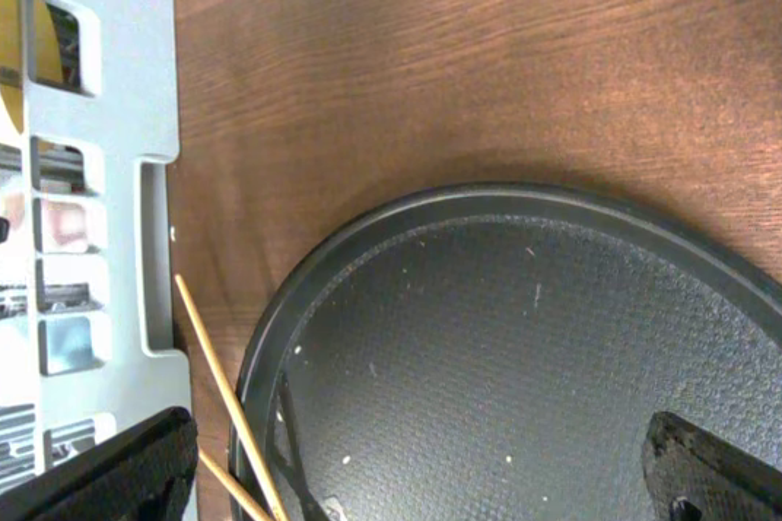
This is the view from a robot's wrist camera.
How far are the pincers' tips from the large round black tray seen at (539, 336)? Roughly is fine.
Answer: around 0.15 m
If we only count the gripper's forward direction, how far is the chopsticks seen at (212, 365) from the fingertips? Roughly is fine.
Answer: around 0.21 m
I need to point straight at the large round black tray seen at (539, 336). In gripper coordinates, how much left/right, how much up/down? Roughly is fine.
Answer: right: 0.06 m / down: 0.06 m
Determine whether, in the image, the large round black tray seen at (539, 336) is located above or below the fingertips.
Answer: above
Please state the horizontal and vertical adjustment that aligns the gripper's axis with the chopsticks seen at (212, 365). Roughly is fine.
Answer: left: 0.15 m / down: 0.14 m
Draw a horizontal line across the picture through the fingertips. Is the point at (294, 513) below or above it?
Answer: below
